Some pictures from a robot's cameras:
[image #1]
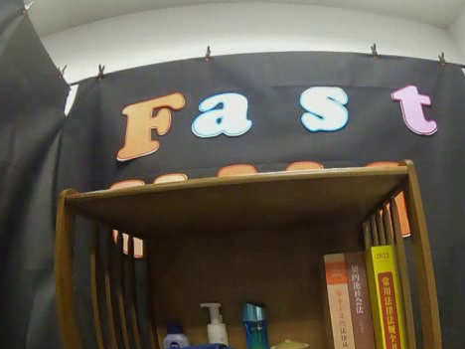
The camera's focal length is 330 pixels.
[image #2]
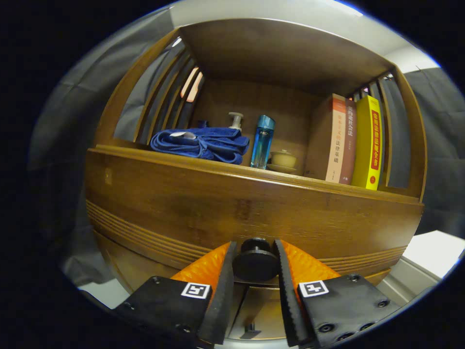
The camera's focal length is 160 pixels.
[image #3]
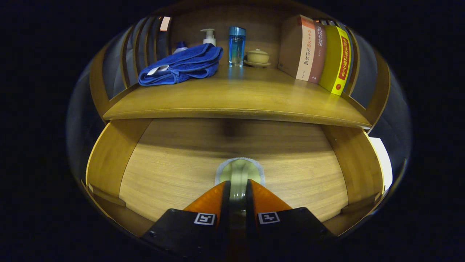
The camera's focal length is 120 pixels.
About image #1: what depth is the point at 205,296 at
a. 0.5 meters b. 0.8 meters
b. 0.8 meters
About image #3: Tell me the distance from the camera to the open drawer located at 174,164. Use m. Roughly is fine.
0.2 meters
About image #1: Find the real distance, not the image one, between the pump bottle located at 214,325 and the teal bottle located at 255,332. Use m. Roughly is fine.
0.1 meters
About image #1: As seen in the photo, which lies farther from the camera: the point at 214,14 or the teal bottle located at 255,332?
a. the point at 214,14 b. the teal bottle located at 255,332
a. the point at 214,14
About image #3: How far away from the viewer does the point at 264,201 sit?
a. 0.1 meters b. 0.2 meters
a. 0.1 meters
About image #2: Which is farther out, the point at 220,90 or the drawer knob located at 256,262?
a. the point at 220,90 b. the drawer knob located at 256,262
a. the point at 220,90
